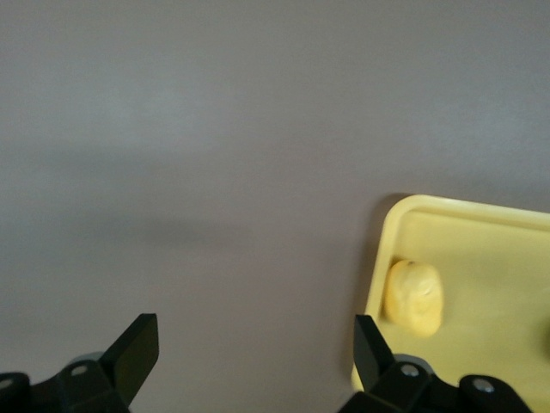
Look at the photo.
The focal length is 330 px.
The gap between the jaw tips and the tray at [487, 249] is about 13.3 inches.
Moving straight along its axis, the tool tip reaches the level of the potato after 8.0 inches.
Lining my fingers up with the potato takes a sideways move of 6.4 inches right.
